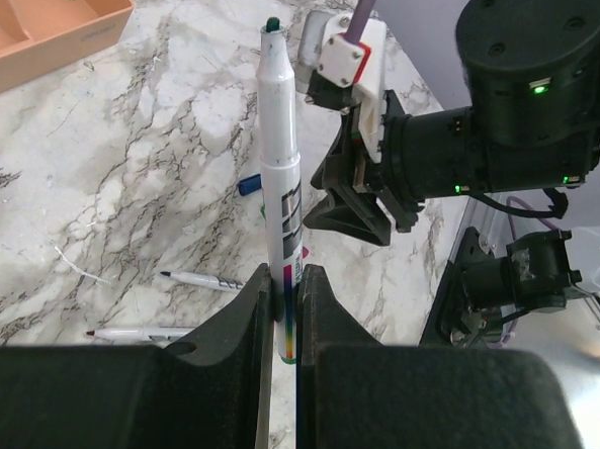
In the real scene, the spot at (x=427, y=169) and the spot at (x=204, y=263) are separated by 0.182 meters, point to point.
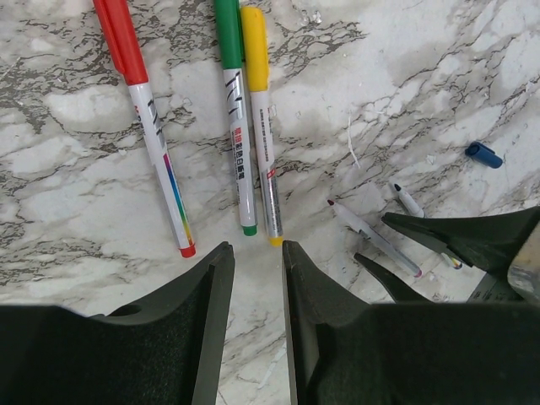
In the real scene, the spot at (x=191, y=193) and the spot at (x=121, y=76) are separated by 0.071 meters, point to point.
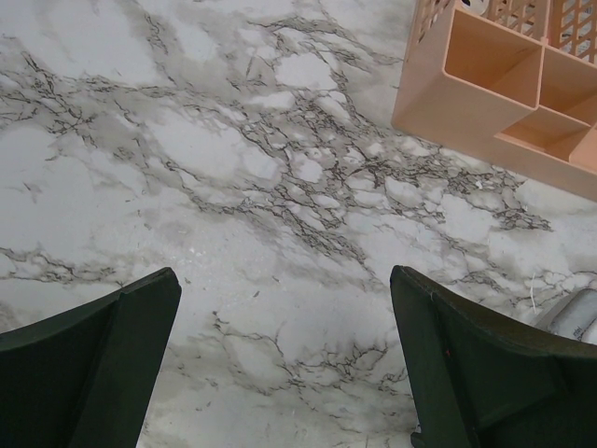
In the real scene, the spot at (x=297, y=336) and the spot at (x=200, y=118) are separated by 0.202 meters, point to point.
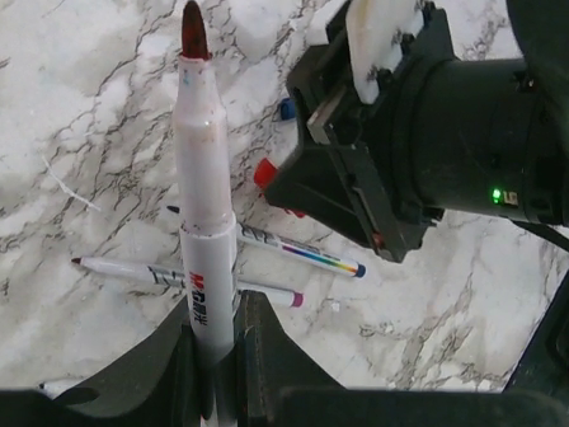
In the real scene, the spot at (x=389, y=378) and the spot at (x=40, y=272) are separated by 0.226 meters, point to point.
